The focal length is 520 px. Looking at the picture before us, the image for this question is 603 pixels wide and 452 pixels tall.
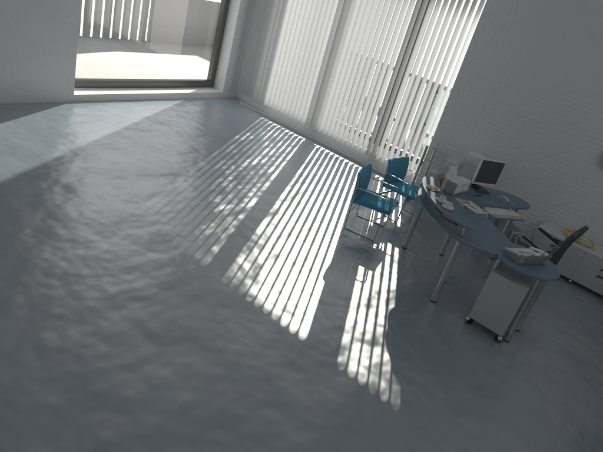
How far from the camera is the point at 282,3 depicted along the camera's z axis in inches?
355

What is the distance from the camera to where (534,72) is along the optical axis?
6715mm

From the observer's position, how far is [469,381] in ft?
14.1

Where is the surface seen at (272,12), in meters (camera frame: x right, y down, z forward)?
(-0.50, -3.71, 9.09)

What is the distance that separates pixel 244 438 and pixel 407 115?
6.06m

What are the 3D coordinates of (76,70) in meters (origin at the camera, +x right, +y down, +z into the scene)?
(-3.35, -2.32, 7.80)

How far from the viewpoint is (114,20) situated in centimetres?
788

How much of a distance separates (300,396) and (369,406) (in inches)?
20.1

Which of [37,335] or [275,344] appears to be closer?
[37,335]

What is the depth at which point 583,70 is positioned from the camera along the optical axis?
6376mm

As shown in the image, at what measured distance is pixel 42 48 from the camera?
692 centimetres

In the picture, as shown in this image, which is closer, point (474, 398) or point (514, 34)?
point (474, 398)

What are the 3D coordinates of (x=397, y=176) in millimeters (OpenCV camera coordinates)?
(1297, -670, 7034)

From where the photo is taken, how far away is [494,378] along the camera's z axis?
441 cm

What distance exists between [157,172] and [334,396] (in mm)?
3704

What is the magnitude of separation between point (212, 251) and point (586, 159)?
482cm

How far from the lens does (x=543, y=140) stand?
6813 mm

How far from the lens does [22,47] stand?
6.73 metres

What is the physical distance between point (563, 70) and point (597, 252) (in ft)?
7.53

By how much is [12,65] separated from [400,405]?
20.7 ft

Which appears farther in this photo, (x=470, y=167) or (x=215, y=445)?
(x=470, y=167)

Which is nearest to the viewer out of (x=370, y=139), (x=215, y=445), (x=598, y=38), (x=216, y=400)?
(x=215, y=445)

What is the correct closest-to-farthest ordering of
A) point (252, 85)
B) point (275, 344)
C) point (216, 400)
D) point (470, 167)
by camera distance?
point (216, 400) → point (275, 344) → point (470, 167) → point (252, 85)
